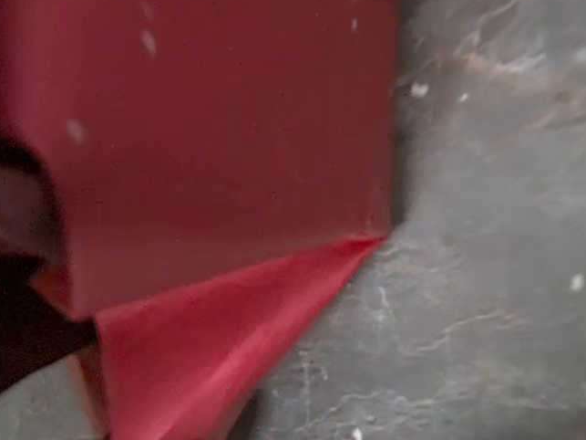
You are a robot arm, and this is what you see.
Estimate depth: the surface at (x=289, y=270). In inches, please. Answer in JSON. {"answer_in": 4.6}
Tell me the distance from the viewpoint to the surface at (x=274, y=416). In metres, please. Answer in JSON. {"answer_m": 0.139}
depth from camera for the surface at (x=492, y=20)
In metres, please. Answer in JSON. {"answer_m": 0.119}
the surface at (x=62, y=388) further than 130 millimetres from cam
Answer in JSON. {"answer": true}
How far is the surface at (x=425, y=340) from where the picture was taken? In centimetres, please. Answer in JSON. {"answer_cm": 11.9}
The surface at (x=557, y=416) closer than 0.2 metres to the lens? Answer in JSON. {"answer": true}
